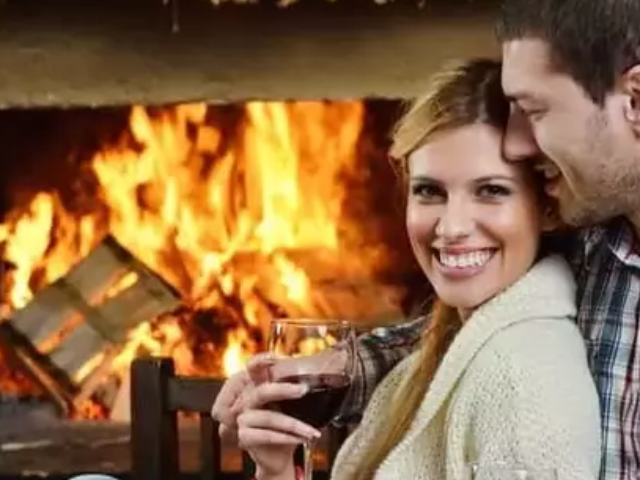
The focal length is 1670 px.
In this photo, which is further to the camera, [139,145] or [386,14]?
[139,145]

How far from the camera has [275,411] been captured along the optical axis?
1723mm

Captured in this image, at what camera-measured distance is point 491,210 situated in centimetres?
167

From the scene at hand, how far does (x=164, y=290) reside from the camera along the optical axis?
2.88 meters

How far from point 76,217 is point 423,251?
1392 millimetres

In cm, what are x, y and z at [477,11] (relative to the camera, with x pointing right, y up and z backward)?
(23, 34, -247)

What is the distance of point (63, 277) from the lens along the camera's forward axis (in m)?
2.92

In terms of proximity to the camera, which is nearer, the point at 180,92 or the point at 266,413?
the point at 266,413

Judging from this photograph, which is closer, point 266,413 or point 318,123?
point 266,413

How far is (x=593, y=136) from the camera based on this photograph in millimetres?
1525

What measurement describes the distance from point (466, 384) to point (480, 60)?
36cm

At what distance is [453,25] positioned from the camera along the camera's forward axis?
8.14 feet

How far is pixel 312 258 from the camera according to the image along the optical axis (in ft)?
9.63

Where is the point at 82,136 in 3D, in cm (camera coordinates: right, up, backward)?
(-42, 18, -299)

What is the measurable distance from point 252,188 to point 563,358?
1415 mm

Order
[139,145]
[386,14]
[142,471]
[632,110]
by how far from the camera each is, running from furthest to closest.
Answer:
[139,145], [386,14], [142,471], [632,110]

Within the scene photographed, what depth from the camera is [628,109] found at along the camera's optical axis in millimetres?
1516

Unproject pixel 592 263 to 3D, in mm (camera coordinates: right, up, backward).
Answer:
(281, -24, -1710)

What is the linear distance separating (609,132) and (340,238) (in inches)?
57.6

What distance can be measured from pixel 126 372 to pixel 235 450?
26cm

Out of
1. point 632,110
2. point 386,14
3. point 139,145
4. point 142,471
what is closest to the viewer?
point 632,110

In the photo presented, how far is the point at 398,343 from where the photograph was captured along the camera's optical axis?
1.96 metres

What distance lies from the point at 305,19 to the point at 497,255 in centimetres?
94
